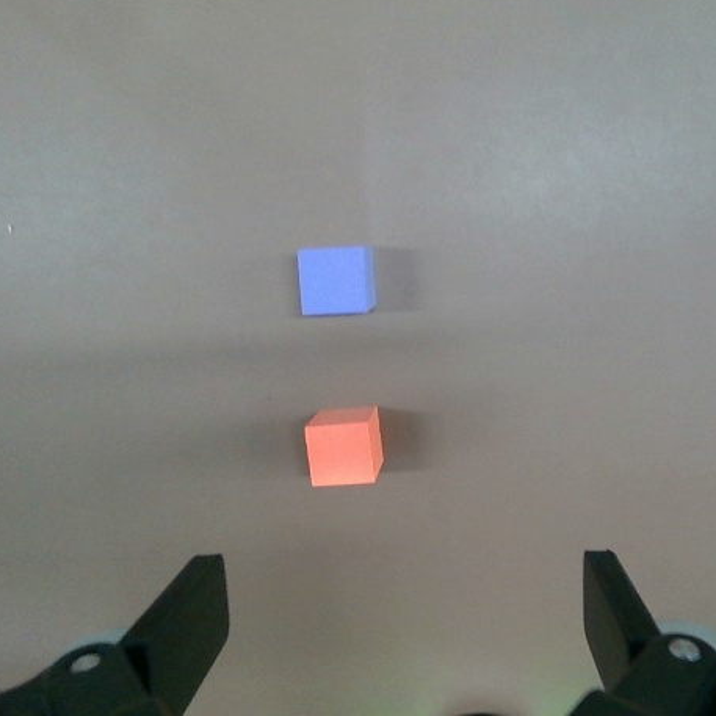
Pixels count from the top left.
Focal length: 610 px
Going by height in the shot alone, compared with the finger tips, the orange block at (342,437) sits higher.
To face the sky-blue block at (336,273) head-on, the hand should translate 8 centimetres left and 8 centimetres up.
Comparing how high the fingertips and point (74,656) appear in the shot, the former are higher.
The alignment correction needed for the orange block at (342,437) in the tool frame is 8 centimetres left and 8 centimetres down.
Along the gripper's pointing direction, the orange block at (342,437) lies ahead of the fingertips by 41 centimetres.
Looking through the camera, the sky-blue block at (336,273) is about 55 centimetres away.
